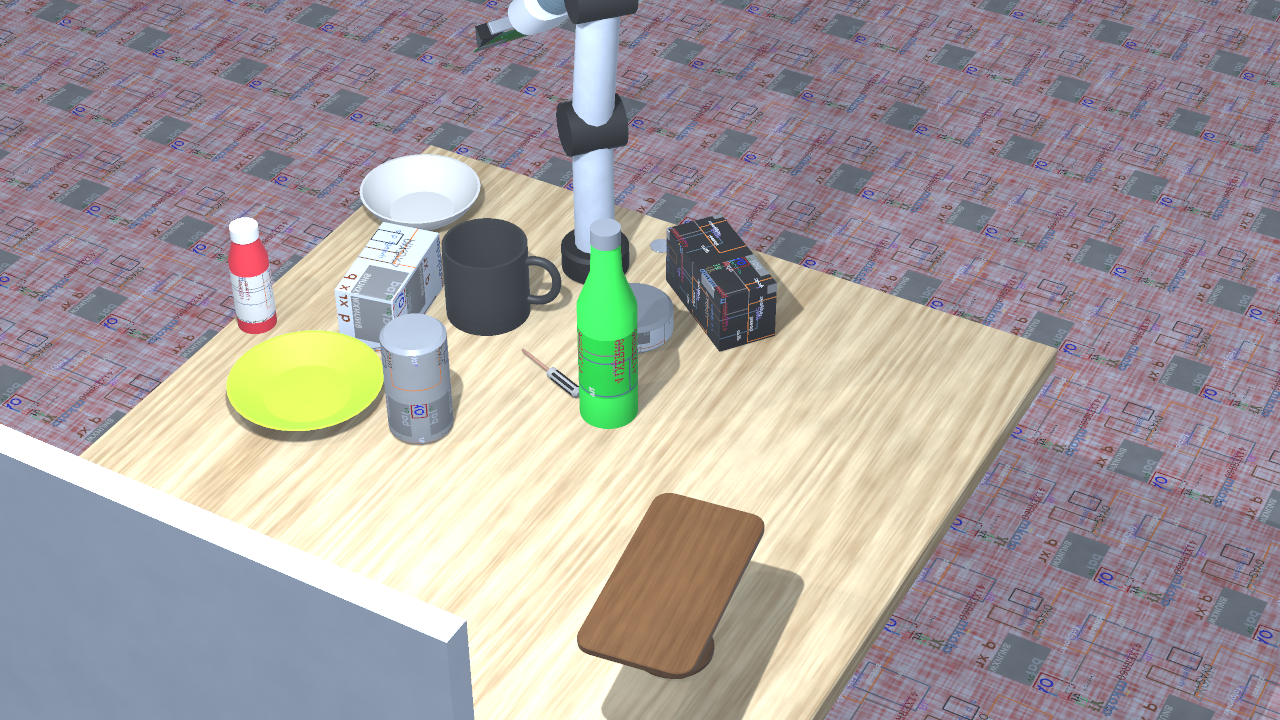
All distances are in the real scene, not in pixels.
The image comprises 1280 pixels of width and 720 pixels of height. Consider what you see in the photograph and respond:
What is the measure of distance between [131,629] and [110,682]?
0.071 meters

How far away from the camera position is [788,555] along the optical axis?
2.116m

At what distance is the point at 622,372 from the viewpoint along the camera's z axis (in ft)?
7.270

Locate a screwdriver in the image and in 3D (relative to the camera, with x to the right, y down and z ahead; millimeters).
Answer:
(557, 377), at (-85, 18, 2304)

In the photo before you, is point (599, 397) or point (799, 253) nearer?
point (599, 397)

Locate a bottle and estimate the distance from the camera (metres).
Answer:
(607, 334), 2.180 metres

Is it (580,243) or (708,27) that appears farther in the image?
(708,27)

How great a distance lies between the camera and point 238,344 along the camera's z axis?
2.368 m

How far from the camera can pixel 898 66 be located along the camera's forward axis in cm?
401.2

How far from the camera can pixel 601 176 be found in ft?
7.767

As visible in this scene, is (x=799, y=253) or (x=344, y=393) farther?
(x=799, y=253)

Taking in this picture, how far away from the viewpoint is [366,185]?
2.540 metres

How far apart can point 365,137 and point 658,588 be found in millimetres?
2038

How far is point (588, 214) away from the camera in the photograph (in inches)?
94.39

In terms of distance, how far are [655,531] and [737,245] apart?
46.7 centimetres

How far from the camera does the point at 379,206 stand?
2541 millimetres

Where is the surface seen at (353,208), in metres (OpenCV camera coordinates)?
(-0.475, -0.251, 3.683)

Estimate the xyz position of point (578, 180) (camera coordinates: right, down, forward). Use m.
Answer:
(-0.066, -0.192, 2.376)

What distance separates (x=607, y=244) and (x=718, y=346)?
266 millimetres
